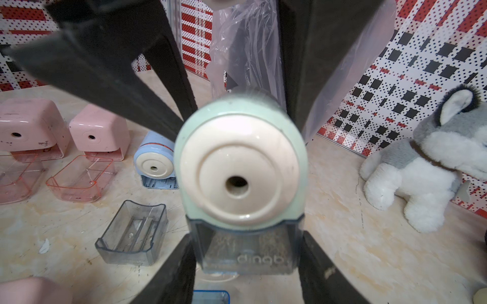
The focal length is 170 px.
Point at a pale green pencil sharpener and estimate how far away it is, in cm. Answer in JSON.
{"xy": [241, 158], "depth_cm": 5.9}
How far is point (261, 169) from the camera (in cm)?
6.0
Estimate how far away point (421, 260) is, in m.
0.289
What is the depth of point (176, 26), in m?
0.680
